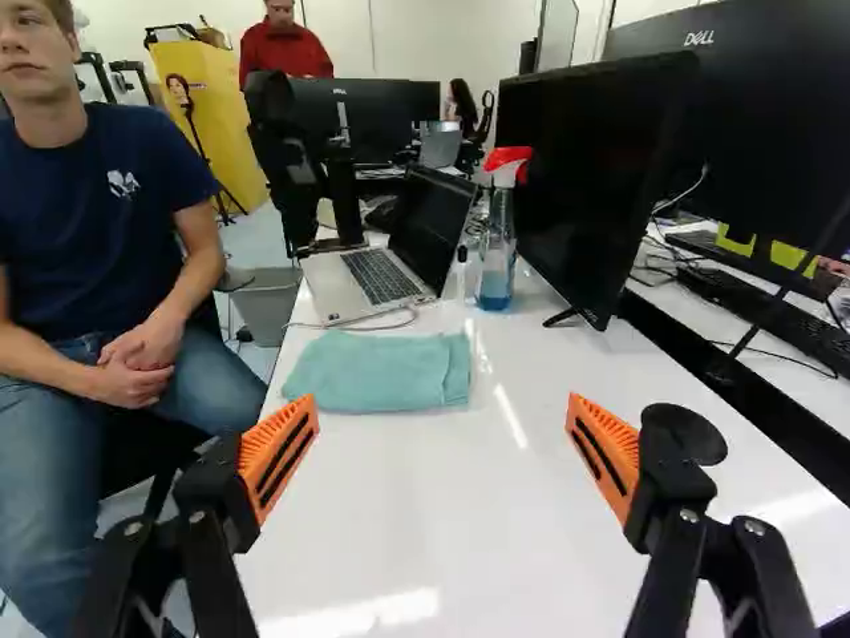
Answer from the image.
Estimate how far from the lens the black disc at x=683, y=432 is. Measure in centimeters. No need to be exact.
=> 37cm
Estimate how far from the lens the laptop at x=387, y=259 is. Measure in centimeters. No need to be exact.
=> 76cm
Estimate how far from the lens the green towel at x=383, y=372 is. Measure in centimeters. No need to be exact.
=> 43cm
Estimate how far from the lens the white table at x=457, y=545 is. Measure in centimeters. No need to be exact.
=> 27cm
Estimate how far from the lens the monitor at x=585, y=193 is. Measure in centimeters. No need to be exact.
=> 47cm
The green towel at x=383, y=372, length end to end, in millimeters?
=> 240mm
